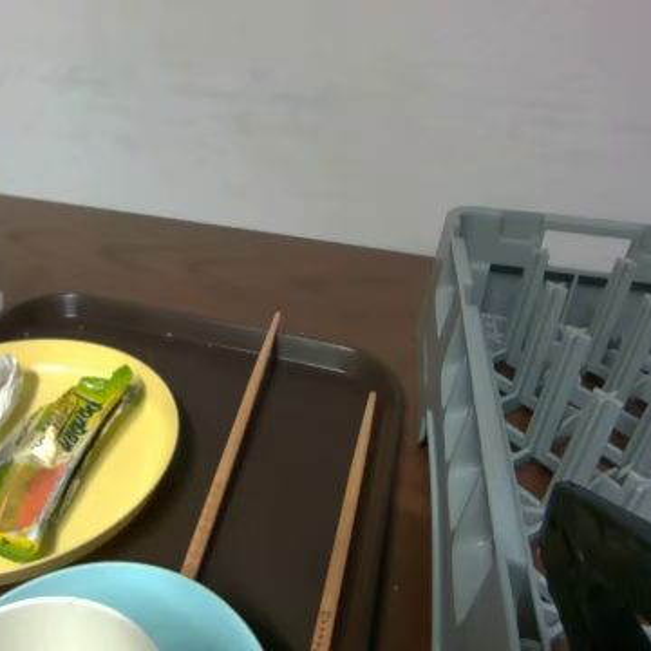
Q: Identify whether the blue bowl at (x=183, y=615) is left or right of the gripper in the image.
A: Left
Q: wrist view, how much up or down to line the jaws with the blue bowl? Report lengths in centimetres.
A: Down 9.8cm
Q: How far must the end effector move forward until its tips are level with the blue bowl? Report lengths in centimetres.
A: ~6.4cm
Q: Tell me how much farther the gripper must advance to line up with the snack wrapper at (x=15, y=500). Report lengths in centimetres.
A: ~15.8cm
Q: What's the sideways correction so the jaws line up with the snack wrapper at (x=15, y=500)? Report lengths in centimetres.
A: Left 11.4cm
